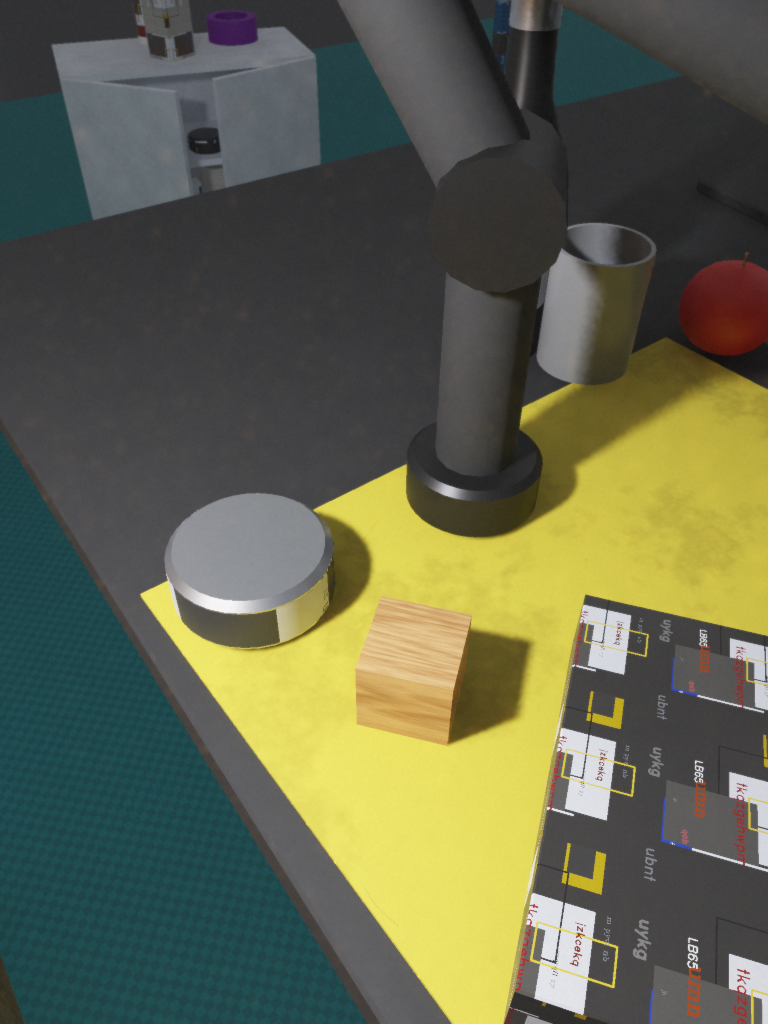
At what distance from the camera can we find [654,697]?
0.343 metres

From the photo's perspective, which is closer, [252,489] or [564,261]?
[252,489]

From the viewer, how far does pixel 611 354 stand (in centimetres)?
56.9

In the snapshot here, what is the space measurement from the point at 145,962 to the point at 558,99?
13.886ft

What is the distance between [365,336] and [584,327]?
17.0 centimetres

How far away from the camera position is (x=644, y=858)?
0.961ft

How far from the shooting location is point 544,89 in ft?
1.630

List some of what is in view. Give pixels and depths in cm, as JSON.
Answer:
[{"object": "mug", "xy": [595, 303], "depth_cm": 54.2}, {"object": "can", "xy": [251, 570], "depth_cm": 40.1}]

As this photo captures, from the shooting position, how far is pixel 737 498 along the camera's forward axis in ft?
1.626

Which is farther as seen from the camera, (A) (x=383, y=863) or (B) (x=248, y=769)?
(B) (x=248, y=769)

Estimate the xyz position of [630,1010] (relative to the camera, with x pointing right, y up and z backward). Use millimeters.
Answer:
(77, -156, -257)

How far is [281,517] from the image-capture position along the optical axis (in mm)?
429

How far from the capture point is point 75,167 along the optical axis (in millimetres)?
3436

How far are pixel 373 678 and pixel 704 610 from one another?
191mm

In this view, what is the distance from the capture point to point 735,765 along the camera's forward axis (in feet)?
1.051

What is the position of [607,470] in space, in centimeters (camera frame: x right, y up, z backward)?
(14.0, 2.6, -51.4)

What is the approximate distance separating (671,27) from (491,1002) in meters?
0.360

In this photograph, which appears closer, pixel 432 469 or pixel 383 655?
pixel 383 655
